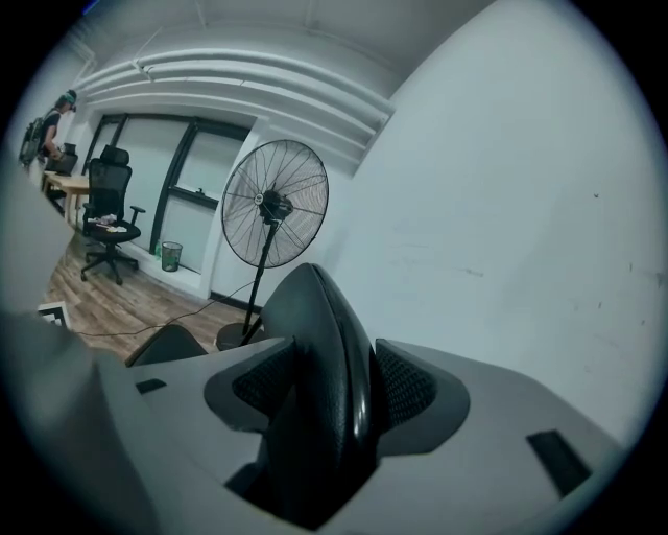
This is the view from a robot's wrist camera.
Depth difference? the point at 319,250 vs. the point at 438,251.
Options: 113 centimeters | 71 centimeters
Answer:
113 centimeters
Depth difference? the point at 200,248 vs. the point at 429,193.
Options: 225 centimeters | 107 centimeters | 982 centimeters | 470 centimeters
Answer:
107 centimeters
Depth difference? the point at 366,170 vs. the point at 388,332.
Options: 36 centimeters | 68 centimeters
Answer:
68 centimeters
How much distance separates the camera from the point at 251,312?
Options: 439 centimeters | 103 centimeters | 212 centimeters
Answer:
103 centimeters
